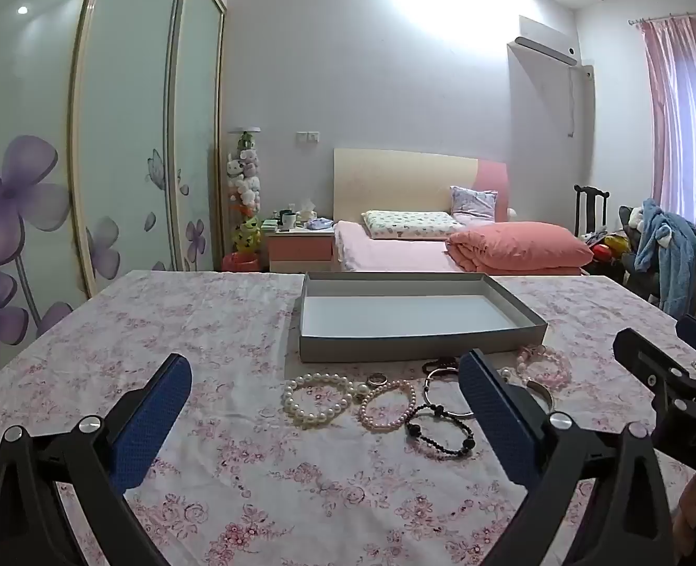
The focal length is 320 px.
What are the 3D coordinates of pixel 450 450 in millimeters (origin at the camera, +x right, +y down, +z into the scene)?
(89, 143, 239)

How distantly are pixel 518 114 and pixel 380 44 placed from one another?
53.85 inches

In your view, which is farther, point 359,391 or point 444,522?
point 359,391

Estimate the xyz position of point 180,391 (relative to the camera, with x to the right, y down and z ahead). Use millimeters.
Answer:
(-56, 38, 94)

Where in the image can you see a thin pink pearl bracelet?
[387, 406]

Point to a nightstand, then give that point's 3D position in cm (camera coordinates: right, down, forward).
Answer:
(303, 247), at (-30.3, -24.3, 217.3)

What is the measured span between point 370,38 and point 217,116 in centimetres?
134.9

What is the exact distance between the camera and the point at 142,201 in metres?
1.189

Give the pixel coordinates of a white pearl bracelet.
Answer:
(319,399)

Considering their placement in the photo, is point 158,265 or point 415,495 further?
point 158,265

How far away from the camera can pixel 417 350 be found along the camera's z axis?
360 mm

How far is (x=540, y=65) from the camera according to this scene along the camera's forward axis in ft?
7.039

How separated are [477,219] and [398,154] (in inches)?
30.76

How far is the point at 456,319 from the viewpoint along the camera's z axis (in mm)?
464

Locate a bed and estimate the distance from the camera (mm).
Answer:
(431,247), 1930 mm

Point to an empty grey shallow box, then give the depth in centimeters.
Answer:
(420, 341), 35.5 centimeters

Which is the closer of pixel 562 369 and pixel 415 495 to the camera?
pixel 415 495

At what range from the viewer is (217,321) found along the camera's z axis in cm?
42.5

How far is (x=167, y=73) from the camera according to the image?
119.5 centimetres

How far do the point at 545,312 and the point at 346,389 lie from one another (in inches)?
15.33

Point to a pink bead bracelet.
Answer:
(540, 364)

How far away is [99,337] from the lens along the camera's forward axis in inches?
13.43

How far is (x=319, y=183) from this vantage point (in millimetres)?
2362
